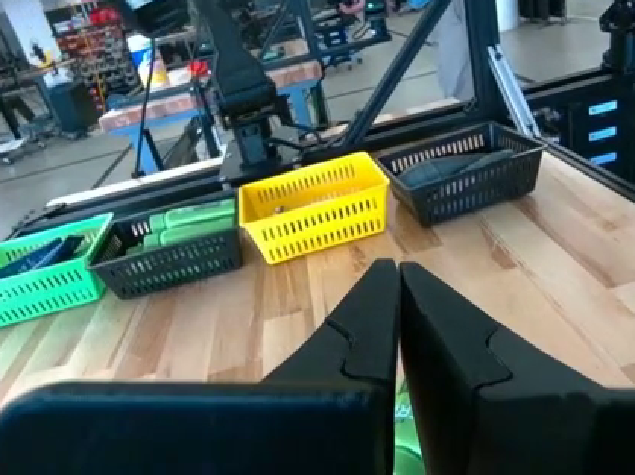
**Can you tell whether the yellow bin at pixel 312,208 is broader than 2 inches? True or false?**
True

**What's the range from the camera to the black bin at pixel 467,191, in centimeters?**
About 50.3 centimeters.

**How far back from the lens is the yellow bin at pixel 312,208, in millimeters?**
Estimated at 482 millimeters.

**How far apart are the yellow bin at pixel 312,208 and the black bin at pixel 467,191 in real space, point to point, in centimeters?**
I'd say 15.8 centimeters.

